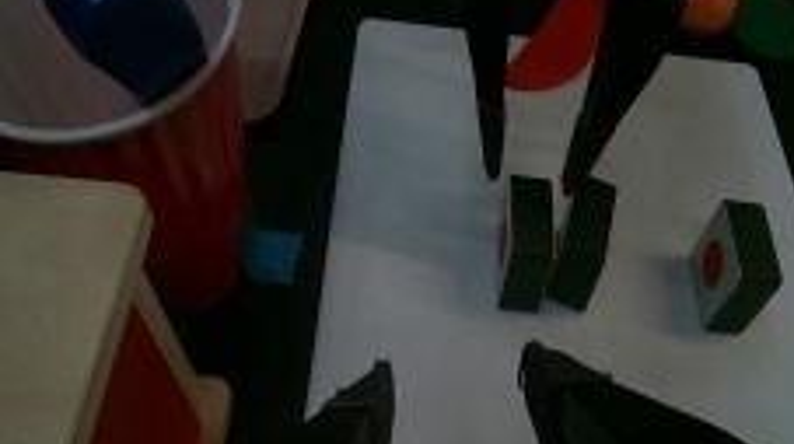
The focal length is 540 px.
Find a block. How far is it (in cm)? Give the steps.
Location: (736, 267)
Endpoints: (695, 273), (774, 257)
Size in pixels = √((774 - 695)² + (273 - 257)²) = 81 px
True size ≈ 3.5 cm
Depth = focal length × true size / size in pixels = 540 × 3.5 / 81 = 23.3 cm
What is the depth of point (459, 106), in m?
0.310
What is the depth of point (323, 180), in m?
0.284
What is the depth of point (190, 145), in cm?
18.3
